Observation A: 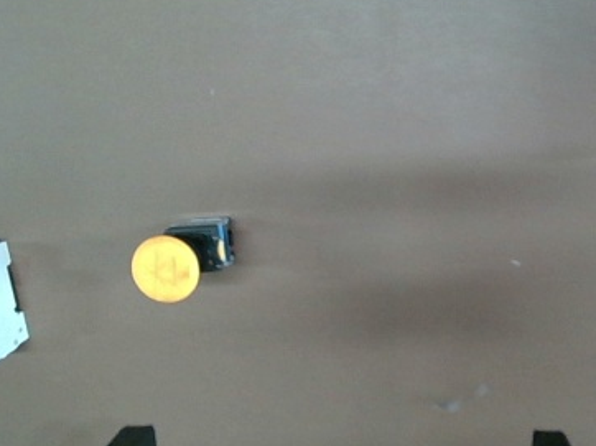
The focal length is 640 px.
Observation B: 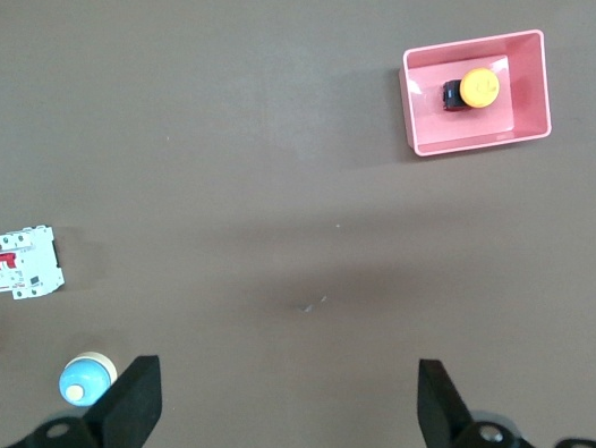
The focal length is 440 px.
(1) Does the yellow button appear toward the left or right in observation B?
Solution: right
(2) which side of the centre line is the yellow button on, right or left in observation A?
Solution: left
